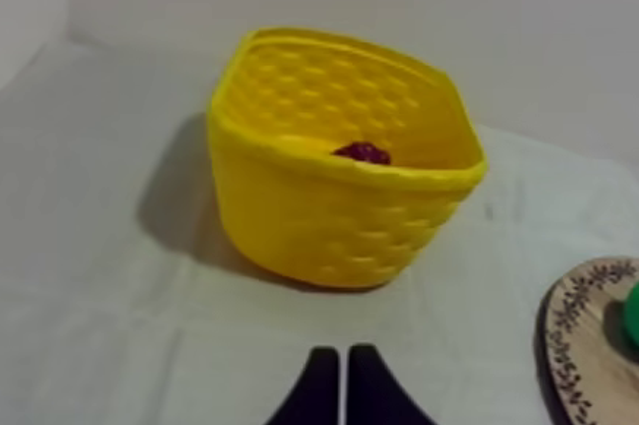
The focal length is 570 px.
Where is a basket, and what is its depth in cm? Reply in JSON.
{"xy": [335, 206], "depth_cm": 34.8}
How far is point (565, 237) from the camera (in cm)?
54.0
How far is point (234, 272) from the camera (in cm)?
40.2
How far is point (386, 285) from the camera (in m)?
0.429
